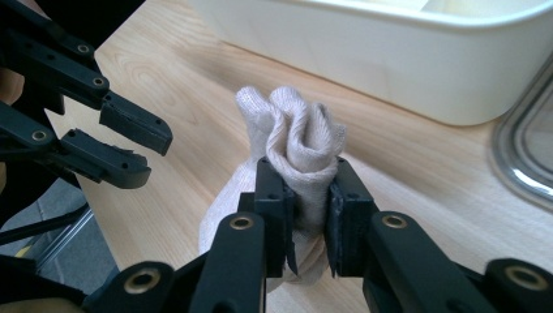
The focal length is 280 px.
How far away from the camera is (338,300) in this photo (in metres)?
0.15

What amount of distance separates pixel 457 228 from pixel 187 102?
0.24 metres

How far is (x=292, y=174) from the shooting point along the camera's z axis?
7.8cm

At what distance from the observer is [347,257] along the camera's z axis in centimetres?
7.3

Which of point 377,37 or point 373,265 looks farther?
point 377,37

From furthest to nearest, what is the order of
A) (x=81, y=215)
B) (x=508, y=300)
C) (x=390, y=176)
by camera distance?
(x=81, y=215) → (x=390, y=176) → (x=508, y=300)

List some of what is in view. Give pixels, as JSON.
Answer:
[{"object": "rolled beige cloth", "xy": [294, 131]}]

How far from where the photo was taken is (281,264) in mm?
74

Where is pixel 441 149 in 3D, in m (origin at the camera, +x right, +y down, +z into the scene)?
(0.095, -0.004, 0.162)

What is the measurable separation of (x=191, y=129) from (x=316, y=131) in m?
0.20

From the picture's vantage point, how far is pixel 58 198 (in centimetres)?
145.1

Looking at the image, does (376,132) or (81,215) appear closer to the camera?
(376,132)

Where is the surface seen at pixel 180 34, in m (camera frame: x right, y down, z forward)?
(-0.121, -0.154, 0.357)

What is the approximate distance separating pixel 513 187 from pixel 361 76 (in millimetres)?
99

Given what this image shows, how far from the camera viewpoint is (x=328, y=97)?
213 millimetres

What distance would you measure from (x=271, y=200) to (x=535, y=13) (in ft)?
0.35

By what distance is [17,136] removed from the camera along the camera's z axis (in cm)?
12.4

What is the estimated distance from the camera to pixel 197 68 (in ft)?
1.00
